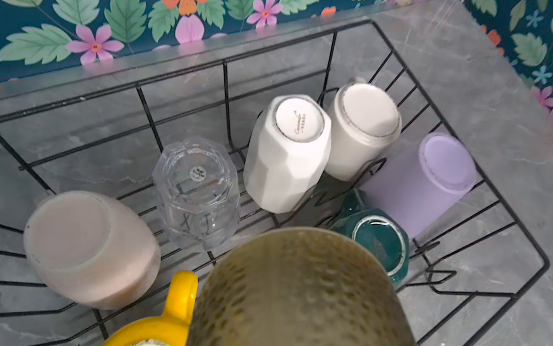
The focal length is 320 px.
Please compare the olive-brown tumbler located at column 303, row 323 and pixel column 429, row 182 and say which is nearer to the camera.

That would be the olive-brown tumbler located at column 303, row 323.

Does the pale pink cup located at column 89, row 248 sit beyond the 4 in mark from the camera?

Yes.

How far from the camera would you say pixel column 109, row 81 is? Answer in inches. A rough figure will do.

That's 17 in.

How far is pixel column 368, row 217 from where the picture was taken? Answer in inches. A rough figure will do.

Roughly 10 in.

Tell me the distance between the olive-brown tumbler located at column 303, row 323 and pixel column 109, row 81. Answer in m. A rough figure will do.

Around 0.45 m.

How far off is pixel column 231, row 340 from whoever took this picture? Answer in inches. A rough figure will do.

About 3 in from the camera.

